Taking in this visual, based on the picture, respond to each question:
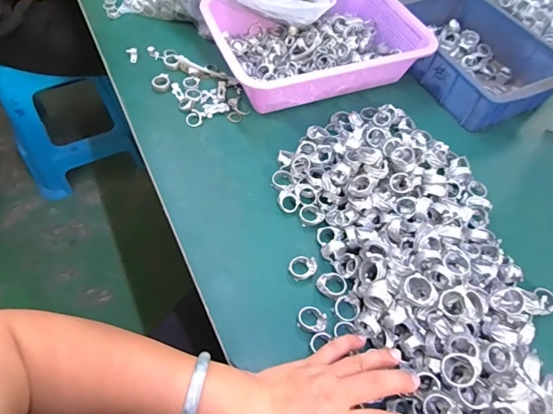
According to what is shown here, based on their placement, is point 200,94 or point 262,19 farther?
point 262,19

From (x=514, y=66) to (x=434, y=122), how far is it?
0.593 ft

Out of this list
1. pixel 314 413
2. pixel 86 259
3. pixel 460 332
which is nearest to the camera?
pixel 314 413

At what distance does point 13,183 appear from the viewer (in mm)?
1256

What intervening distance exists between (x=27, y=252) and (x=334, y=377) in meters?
1.146

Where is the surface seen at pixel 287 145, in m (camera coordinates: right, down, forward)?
(0.014, -0.083, 0.513)

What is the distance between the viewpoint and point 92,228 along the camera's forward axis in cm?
119.6

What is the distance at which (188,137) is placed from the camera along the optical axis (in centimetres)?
50.8

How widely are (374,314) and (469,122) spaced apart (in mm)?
328

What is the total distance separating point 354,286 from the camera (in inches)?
16.11

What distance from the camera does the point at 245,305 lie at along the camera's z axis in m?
0.407

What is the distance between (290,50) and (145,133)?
0.254 metres

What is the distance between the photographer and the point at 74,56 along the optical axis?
0.842 metres

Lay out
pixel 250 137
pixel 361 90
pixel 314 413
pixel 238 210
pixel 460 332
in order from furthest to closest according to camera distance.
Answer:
pixel 361 90, pixel 250 137, pixel 238 210, pixel 460 332, pixel 314 413

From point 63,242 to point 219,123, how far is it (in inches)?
35.09

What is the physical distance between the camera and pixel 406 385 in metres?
0.332

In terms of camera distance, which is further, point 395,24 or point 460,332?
point 395,24

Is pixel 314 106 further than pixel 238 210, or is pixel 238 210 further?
pixel 314 106

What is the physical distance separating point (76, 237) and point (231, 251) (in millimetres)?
935

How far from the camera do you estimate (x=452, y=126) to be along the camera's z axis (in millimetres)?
567

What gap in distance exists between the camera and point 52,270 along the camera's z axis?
112.0 centimetres

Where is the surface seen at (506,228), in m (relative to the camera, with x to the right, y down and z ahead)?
(0.281, 0.026, 0.488)

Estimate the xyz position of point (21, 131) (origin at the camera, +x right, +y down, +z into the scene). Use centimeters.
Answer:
(-71.4, -21.1, 103.9)
